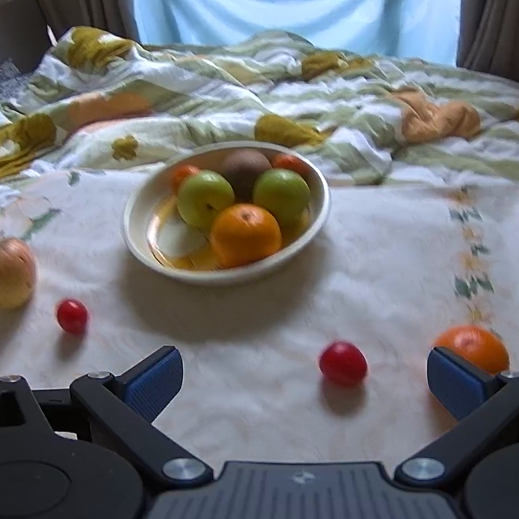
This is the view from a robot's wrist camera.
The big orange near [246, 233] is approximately 6 cm in width.
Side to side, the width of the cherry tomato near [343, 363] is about 3 cm.
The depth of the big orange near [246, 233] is 31 cm.
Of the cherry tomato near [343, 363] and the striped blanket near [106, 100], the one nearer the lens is the cherry tomato.
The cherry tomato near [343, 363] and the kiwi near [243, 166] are 22 cm apart.
